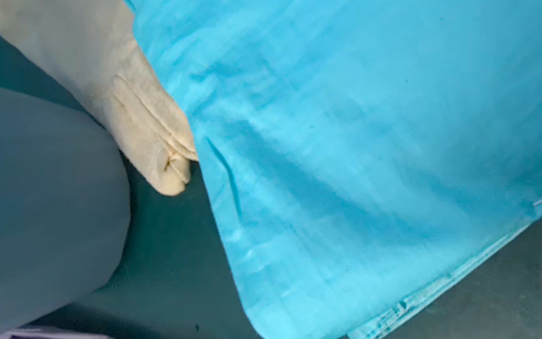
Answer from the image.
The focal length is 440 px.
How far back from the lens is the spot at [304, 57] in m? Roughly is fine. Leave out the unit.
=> 0.16
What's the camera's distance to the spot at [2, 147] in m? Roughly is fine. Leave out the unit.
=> 0.21
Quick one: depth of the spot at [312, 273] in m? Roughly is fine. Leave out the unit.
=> 0.15
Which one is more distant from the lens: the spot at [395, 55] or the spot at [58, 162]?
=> spot at [58, 162]
